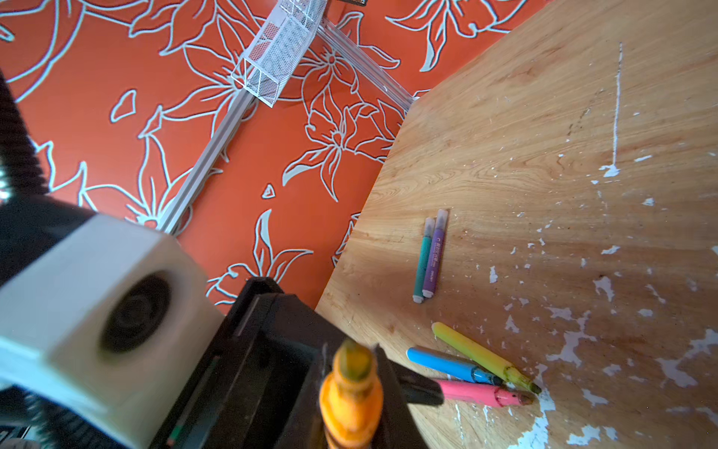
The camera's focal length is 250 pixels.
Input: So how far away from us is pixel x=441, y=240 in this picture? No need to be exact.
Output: 38 centimeters.
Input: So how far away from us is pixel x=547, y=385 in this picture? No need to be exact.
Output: 20 centimeters.
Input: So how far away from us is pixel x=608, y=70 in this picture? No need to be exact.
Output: 29 centimeters.
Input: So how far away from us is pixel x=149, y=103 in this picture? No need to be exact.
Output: 61 centimeters.
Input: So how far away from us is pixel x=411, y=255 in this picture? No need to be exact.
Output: 44 centimeters.
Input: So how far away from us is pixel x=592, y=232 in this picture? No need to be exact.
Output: 22 centimeters.
